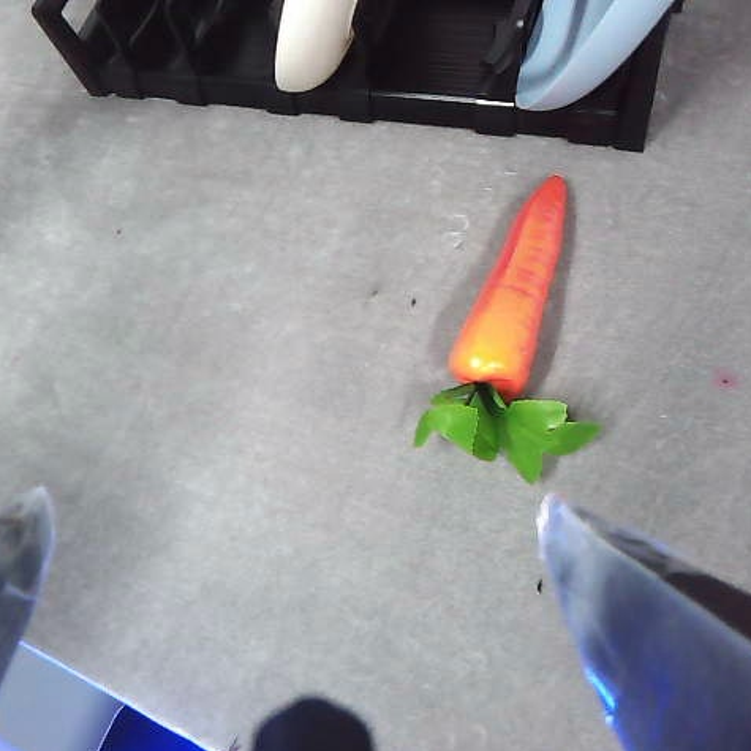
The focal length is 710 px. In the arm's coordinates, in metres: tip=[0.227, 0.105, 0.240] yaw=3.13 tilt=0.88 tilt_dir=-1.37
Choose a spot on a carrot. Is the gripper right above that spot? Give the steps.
Carrot: at (514, 293)
Spot straight below the gripper: (419, 660)
Offset right in the picture ≈ 0.064 m
Offset up in the picture ≈ 0.169 m
Picture right, in the arm's axes = (cos(yaw), sin(yaw)) = (cos(3.13), sin(3.13)) = (-1.000, 0.012)
Picture up, in the arm's axes = (-sin(yaw), cos(yaw)) = (-0.012, -1.000)
Move = offset right × picture right + offset up × picture up = 0.064 × (-1.000, 0.012) + 0.169 × (-0.012, -1.000) = (-0.066, -0.168) m
Target = tip + move = (0.227, 0.105) + (-0.066, -0.168) = (0.161, -0.063) m
Length of the move = √((-0.066)² + (-0.168)²) = 0.180 m
Lined up (within 0.02 m)? 0.180 ≥ 0.02, so no
